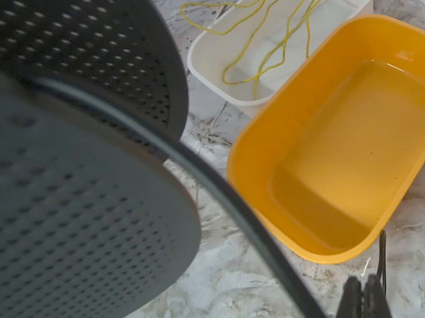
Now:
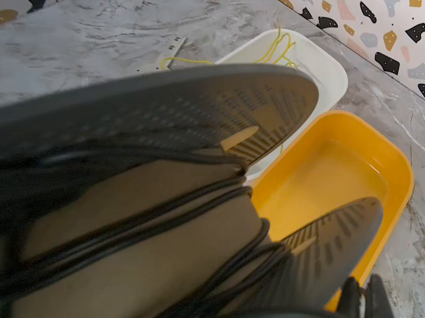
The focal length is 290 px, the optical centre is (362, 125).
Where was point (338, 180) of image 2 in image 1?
[380, 102]
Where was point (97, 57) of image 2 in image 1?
hidden
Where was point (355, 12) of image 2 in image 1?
out of view
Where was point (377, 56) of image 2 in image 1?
out of view
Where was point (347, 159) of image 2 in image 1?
[389, 77]
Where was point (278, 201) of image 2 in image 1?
[311, 131]
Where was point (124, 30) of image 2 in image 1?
[179, 10]
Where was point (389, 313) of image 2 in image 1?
on the gripper
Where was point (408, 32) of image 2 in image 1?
out of view
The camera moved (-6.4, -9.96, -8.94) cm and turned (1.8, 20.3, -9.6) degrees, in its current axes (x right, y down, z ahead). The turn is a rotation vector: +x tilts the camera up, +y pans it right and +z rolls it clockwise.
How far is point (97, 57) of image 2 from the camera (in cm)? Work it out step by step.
Same point in image 1: hidden, so can't triangulate
Estimated depth ≈ 44.4 cm
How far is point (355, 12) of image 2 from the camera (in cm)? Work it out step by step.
Same point in image 1: out of view, so can't triangulate
Estimated depth ≈ 55.5 cm
